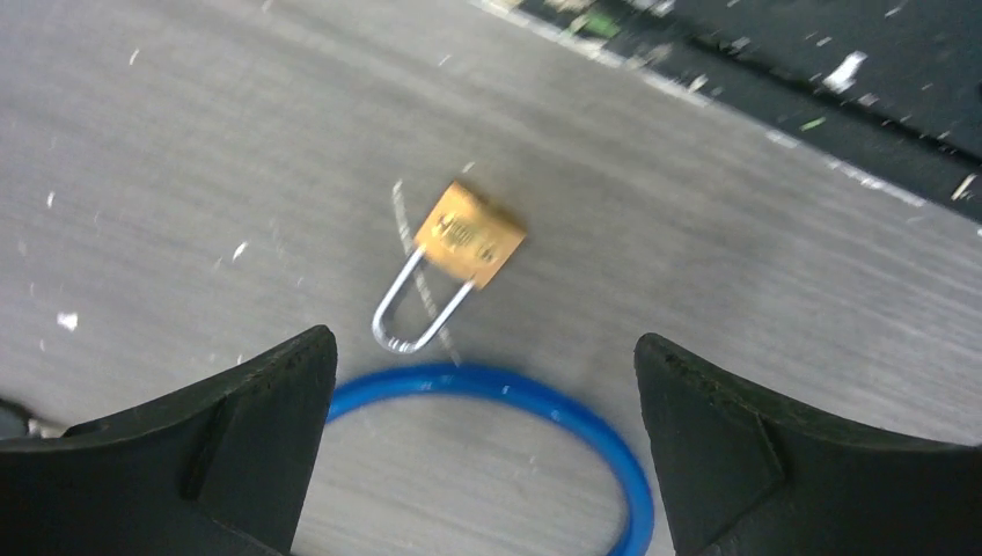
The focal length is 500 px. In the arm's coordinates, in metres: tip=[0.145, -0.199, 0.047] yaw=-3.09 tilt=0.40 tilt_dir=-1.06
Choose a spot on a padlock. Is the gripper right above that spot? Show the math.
Padlock: pixel (471, 234)
Where the gripper would land: (503, 279)
Error right in the picture ≈ -0.008 m
Error up in the picture ≈ 0.022 m
Picture right, in the arm's axes = (cos(yaw), sin(yaw)) = (cos(-3.09), sin(-3.09)) = (-0.999, -0.052)
Picture up, in the arm's axes = (-sin(yaw), cos(yaw)) = (0.052, -0.999)
Move = error right × picture right + error up × picture up = -0.008 × (-0.999, -0.052) + 0.022 × (0.052, -0.999) = (0.009, -0.022) m
Target = tip + move = (0.145, -0.199) + (0.009, -0.022) = (0.154, -0.221) m
Length of the move = √(0.009² + (-0.022)²) = 0.024 m
Lined up (within 0.02 m)? 0.024 ≥ 0.02, so no
